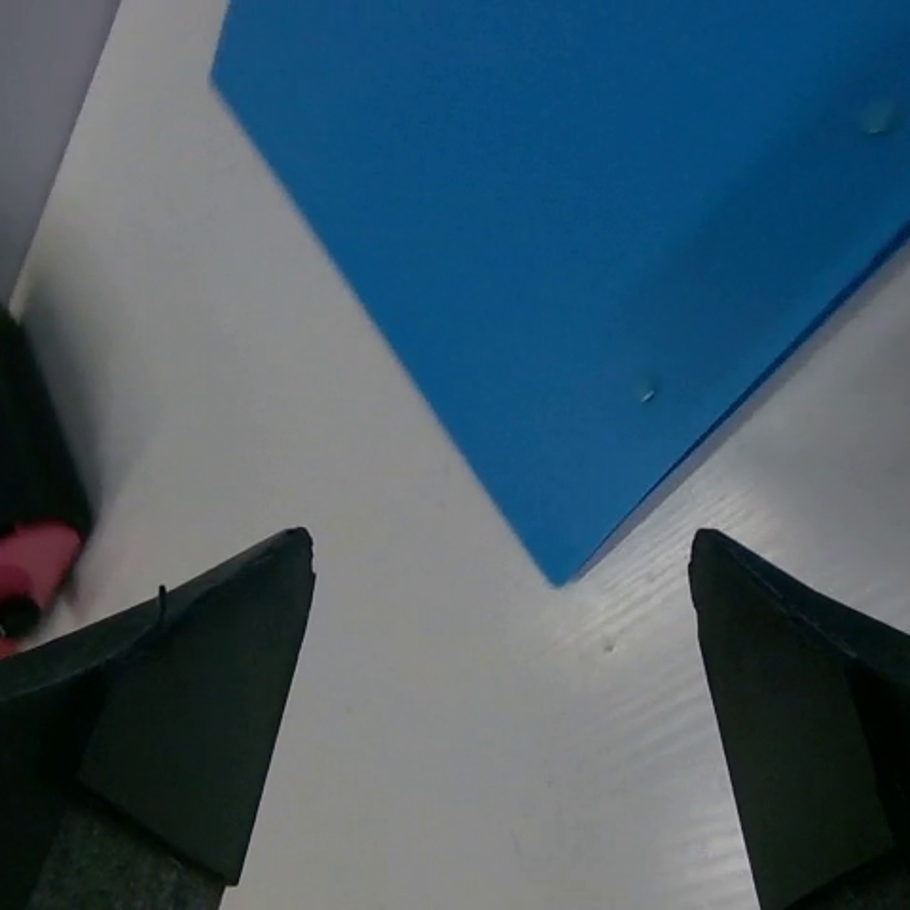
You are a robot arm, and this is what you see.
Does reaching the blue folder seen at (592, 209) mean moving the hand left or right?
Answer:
right
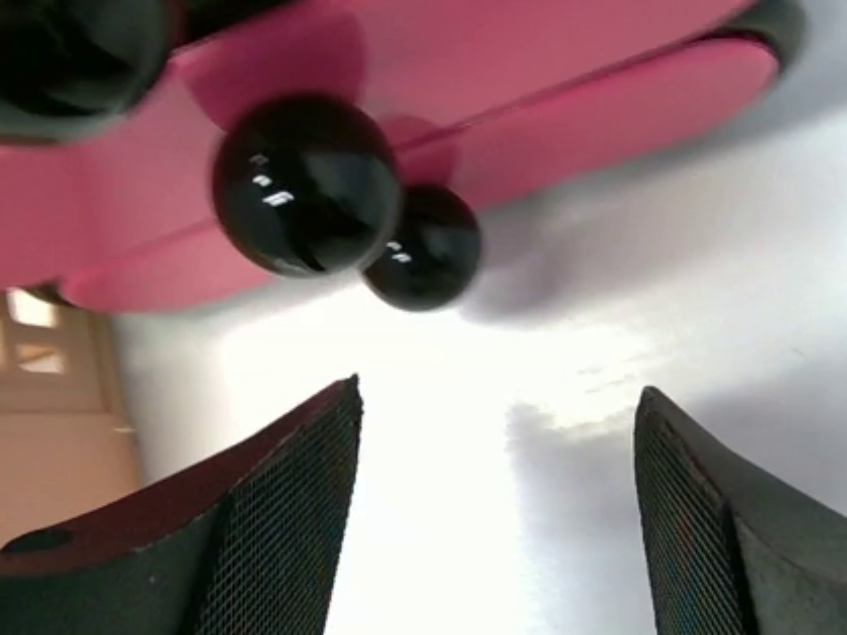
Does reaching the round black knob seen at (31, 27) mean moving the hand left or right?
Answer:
left
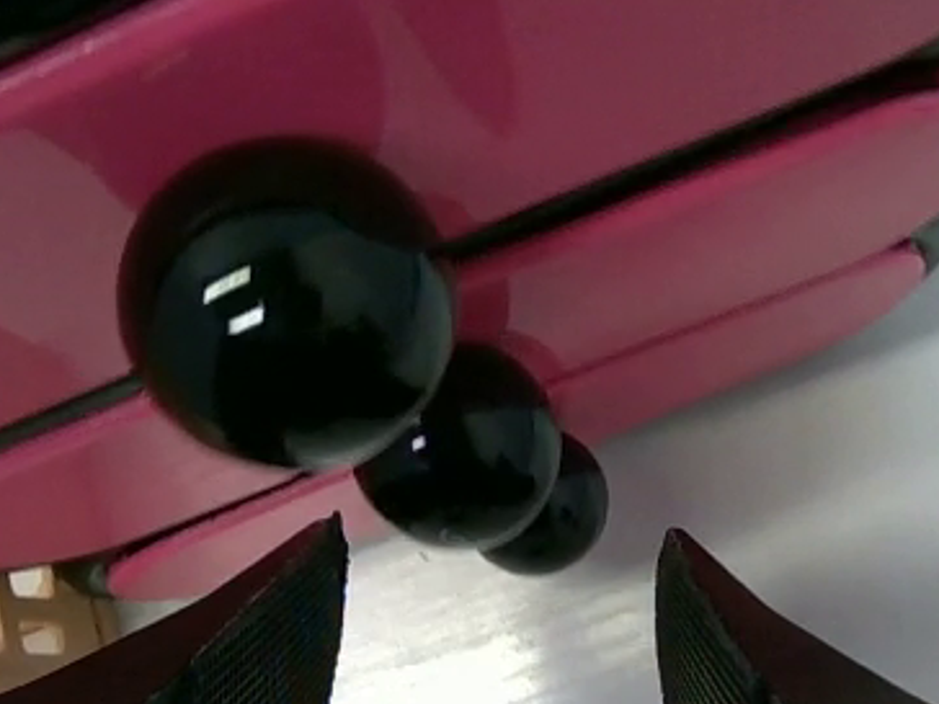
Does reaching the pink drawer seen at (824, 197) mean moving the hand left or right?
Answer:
right
